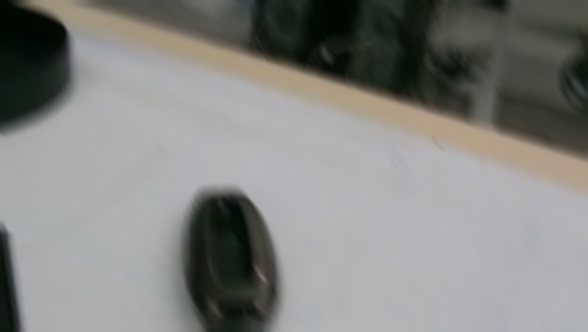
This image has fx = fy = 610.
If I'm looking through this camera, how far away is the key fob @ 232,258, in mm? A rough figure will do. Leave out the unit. 264
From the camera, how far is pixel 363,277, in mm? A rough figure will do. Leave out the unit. 284
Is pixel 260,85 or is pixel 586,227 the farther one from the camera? pixel 260,85
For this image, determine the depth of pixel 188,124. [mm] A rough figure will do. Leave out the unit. 387
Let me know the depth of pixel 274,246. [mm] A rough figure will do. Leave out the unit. 296
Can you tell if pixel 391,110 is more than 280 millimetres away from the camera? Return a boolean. true
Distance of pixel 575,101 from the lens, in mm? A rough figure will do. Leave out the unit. 1022
